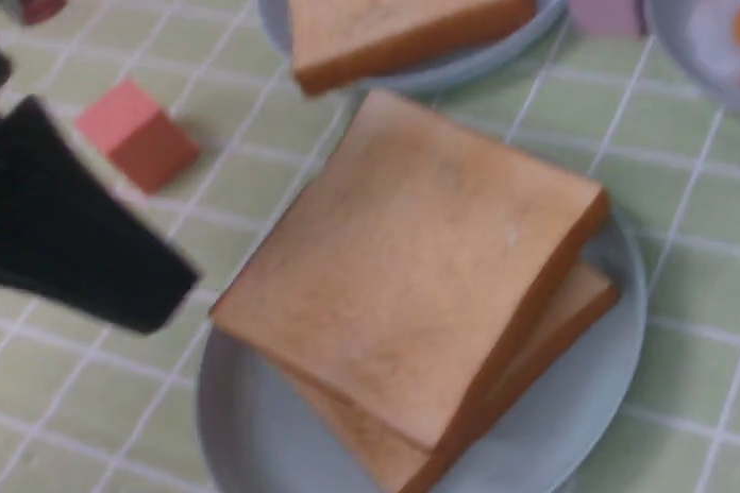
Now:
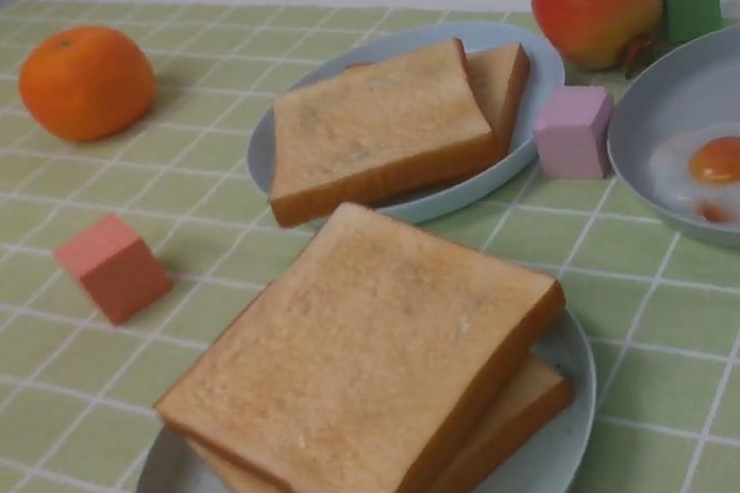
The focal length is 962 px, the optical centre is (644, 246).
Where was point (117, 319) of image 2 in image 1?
[148, 189]
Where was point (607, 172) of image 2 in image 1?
[644, 32]
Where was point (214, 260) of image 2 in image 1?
[238, 124]
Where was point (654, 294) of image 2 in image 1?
[697, 182]
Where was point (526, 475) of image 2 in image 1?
[577, 376]
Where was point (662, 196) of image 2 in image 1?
[704, 66]
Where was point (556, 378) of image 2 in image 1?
[603, 284]
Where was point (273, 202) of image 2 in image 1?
[296, 72]
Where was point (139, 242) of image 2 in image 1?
[160, 113]
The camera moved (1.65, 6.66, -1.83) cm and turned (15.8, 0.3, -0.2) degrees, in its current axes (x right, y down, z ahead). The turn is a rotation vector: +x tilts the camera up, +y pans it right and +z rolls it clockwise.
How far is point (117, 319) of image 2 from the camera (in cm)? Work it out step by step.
In image 1: (148, 189)
Lens distortion: small
With the camera's turn undone = (148, 189) rotated by (-15.8, -0.3, 0.2) degrees = (130, 456)
Parallax in y = 456 - 319 = 137 px
Pixels from centre = 456 - 246 = 210 px
Depth = (focal length × move down - pixels from centre × move ahead) / parallax = (962 × 6.66 - 210 × (-1.83)) / 137 = (6406.92 - (-384.3)) / 137 = 6791.22 / 137 = 49.6 cm
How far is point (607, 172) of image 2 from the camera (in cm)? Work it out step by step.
In image 1: (644, 32)
Lens distortion: small
With the camera's turn undone = (644, 32) rotated by (-15.8, -0.3, 0.2) degrees = (639, 301)
Parallax in y = 301 - 172 = 129 px
Pixels from centre = 301 - 246 = 55 px
Depth = (focal length × move down - pixels from centre × move ahead) / parallax = (962 × 6.66 - 55 × (-1.83)) / 129 = (6406.92 - (-100.65)) / 129 = 6507.57 / 129 = 50.4 cm
